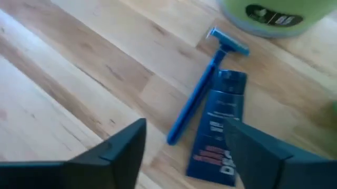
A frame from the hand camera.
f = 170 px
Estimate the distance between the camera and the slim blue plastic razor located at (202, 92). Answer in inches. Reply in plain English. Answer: 6.2 inches or so.
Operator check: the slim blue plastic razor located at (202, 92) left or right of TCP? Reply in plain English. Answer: Right!
